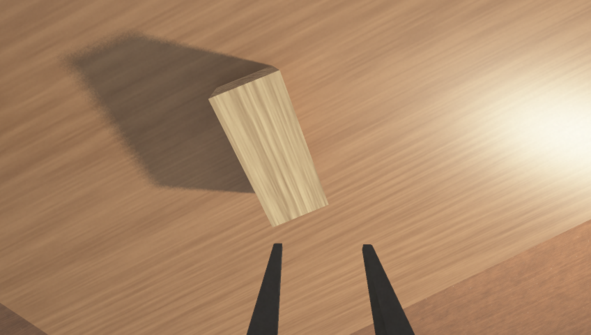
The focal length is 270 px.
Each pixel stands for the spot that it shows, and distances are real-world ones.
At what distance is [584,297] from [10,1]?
8.847 feet

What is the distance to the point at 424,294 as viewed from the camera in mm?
373

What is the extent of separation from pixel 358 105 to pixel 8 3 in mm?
265

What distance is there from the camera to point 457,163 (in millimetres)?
294

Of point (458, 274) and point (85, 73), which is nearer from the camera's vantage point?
point (85, 73)

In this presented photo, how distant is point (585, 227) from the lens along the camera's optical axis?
143.1 cm

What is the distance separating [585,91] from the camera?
0.28 m

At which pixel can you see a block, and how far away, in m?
(270,144), 0.191 m

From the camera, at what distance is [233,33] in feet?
0.69

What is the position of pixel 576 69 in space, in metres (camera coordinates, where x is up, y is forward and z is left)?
(0.099, 0.273, -0.285)

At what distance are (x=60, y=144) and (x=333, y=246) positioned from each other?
0.904 feet

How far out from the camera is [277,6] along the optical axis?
8.14 inches

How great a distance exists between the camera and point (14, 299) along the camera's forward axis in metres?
0.27

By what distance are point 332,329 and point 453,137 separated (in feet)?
0.96

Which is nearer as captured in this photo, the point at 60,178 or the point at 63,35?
the point at 63,35

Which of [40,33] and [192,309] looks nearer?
[40,33]

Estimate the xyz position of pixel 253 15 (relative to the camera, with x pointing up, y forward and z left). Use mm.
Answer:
(117, 206, 32)

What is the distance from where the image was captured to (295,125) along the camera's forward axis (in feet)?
0.62
